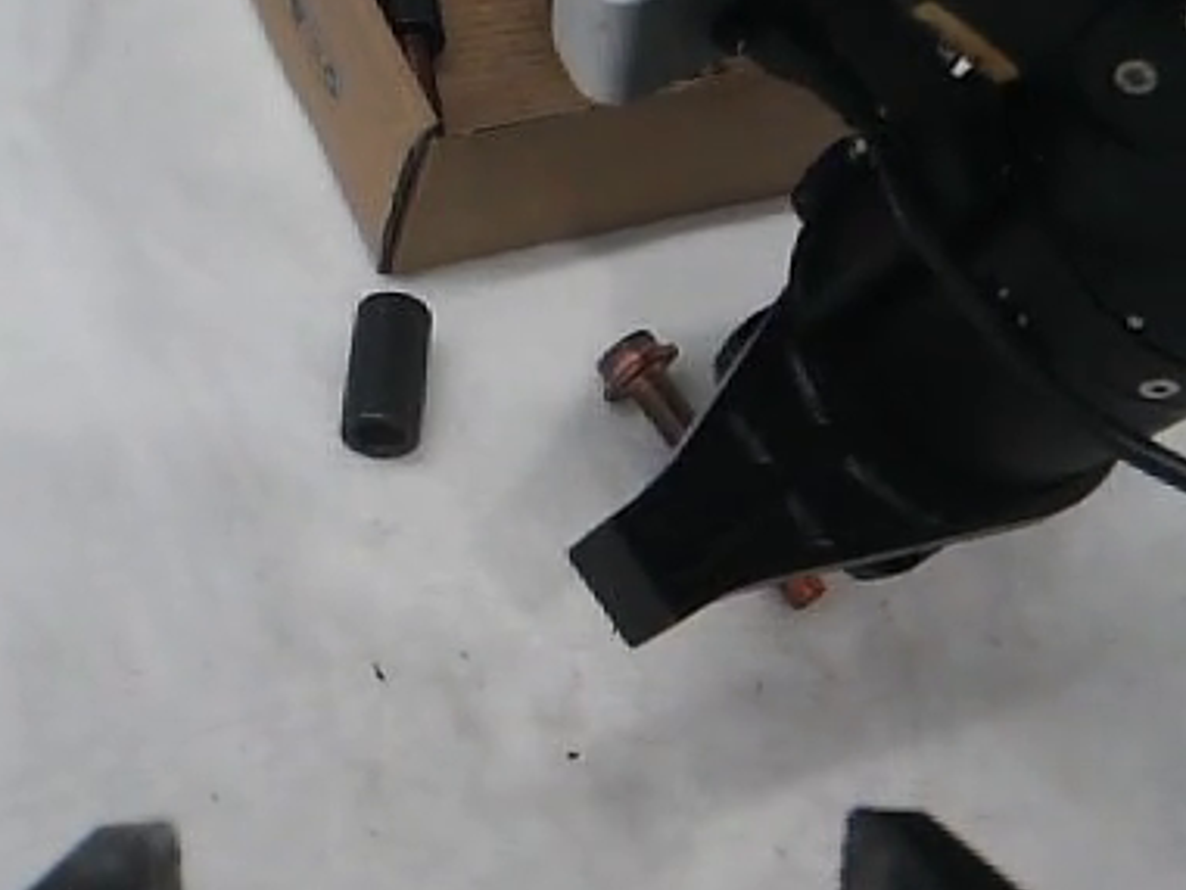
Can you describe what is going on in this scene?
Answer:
A black cylinder and a copper-coloured bolt lie on a white surface in front of an open cardboard box. A black robot arm or tool reaches in from the right and partly covers the bolt. Two dark gripper tips show at the bottom edge.
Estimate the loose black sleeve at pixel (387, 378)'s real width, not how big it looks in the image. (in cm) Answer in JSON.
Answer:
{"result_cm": 1.8}
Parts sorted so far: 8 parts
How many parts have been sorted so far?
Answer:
8 parts have been sorted so far.
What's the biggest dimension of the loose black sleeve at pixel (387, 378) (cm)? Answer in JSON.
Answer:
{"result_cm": 3.8}
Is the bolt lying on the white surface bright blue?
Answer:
No, it's copper-coloured.
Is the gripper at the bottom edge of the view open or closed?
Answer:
It is open.
